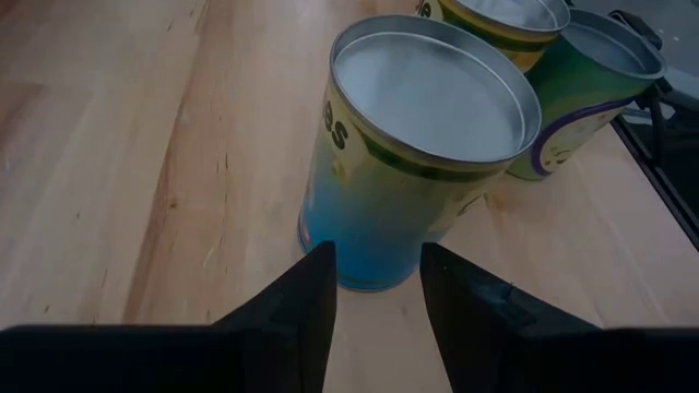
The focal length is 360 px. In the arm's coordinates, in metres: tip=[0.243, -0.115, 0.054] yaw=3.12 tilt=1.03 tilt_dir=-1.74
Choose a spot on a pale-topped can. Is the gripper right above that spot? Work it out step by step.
Pale-topped can: pixel (426, 143)
Where the gripper would land: (342, 326)
Offset right in the image ≈ 0.004 m
Offset up in the image ≈ 0.021 m
Image right, in the arm's axes = (cos(yaw), sin(yaw)) = (cos(3.12), sin(3.12)) = (-1.000, 0.022)
Image up, in the arm's axes = (-sin(yaw), cos(yaw)) = (-0.022, -1.000)
Move = offset right × image right + offset up × image up = 0.004 × (-1.000, 0.022) + 0.021 × (-0.022, -1.000) = (-0.004, -0.021) m
New position = tip + move = (0.243, -0.115) + (-0.004, -0.021) = (0.239, -0.136) m
Distance to move = √((-0.004)² + (-0.021)²) = 0.021 m
Lined up (within 0.02 m)? 0.021 ≥ 0.02, so no
